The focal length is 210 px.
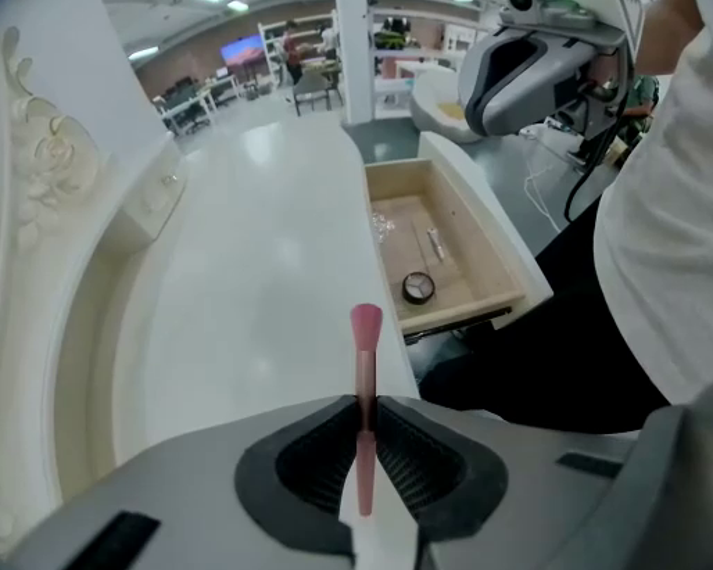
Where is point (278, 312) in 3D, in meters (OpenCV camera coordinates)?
(-0.067, 0.024, 0.173)

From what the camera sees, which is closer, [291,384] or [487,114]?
[487,114]

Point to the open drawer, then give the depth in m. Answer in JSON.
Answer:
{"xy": [491, 242], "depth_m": 0.259}

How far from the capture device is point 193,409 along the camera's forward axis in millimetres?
137

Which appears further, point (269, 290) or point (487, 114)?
point (269, 290)

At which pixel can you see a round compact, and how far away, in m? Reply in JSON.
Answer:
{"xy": [419, 287], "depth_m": 0.309}

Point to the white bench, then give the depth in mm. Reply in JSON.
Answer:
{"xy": [250, 276], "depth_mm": 193}

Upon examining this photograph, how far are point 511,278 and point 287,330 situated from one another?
0.269 m

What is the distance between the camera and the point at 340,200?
0.232 metres

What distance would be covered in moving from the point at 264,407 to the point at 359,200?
0.731 feet

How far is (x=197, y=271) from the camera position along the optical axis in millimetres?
205

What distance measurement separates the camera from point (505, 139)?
185.4 cm

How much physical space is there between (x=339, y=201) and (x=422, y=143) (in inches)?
12.08

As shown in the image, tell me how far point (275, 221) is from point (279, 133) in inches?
10.37

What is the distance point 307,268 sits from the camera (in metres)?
0.192

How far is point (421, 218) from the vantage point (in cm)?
39.3

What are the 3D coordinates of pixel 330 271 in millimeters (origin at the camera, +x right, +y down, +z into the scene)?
(-23, -13, 188)

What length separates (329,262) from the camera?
0.632 feet

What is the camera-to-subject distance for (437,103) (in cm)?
166.8

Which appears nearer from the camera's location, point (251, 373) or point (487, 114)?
point (487, 114)
